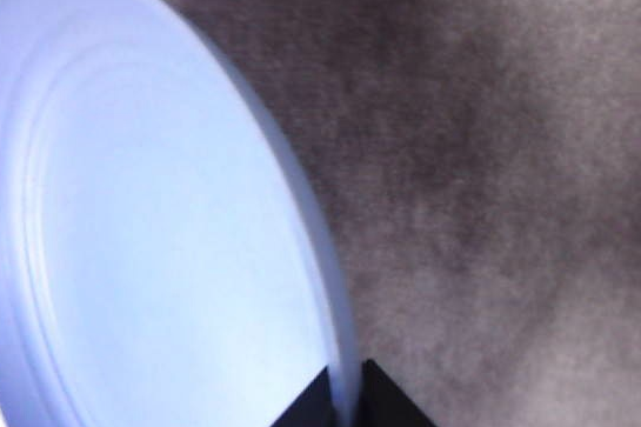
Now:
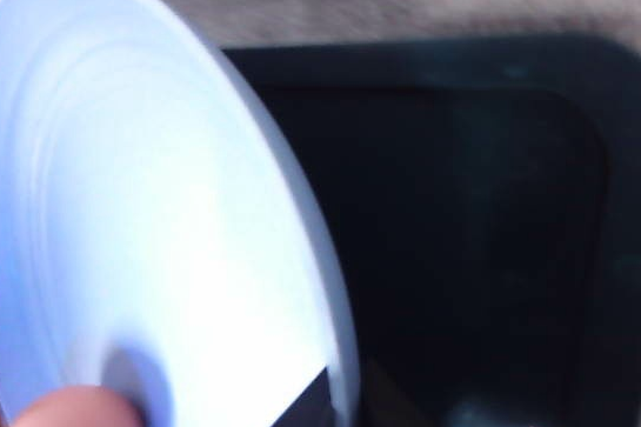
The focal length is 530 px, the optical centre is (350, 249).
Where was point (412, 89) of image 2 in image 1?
out of view
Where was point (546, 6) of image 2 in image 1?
out of view
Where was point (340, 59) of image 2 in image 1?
out of view
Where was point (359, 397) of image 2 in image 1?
on the gripper
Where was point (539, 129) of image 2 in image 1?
out of view
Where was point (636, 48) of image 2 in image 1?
out of view
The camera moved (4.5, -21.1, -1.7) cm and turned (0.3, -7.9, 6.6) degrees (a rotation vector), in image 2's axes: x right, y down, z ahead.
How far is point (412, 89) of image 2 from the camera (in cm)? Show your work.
Same point in image 1: out of view, so can't triangulate
Depth by eye ≈ 11.4 cm
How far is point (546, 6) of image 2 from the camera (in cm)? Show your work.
Same point in image 1: out of view, so can't triangulate
Depth by eye ≈ 9.8 cm
